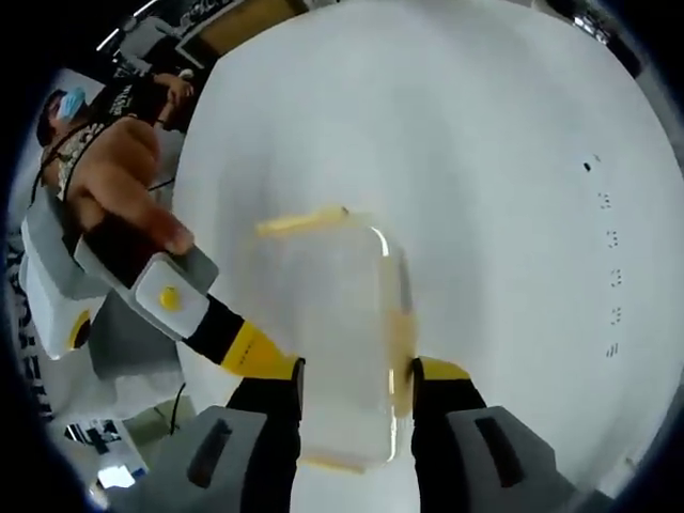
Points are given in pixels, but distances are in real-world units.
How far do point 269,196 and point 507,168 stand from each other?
24.0 centimetres

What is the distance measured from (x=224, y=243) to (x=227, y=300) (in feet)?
0.224

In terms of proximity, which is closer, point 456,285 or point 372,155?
point 456,285

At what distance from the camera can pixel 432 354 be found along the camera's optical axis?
17.0 centimetres

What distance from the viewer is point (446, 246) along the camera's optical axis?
0.174 meters

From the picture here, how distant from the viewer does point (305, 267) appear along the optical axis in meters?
0.207

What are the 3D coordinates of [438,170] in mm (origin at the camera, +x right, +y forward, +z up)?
(77, 179, 79)

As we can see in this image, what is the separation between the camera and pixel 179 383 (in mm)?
256

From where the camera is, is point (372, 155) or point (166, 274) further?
point (372, 155)

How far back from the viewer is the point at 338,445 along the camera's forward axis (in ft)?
0.609

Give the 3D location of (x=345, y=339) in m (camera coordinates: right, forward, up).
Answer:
(-0.005, 0.192, -0.070)

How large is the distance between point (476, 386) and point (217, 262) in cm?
30.7

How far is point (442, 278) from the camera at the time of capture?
173 mm

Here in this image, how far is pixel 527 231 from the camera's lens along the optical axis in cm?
15.3

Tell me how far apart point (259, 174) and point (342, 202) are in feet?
0.368

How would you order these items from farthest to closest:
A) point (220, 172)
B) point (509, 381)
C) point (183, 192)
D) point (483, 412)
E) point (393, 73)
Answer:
point (183, 192) > point (220, 172) > point (393, 73) > point (509, 381) > point (483, 412)

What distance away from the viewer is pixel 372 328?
18.6cm

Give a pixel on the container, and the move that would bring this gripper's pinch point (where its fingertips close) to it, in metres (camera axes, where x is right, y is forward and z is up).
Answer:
(331,321), offset (-0.028, 0.069, 0.001)
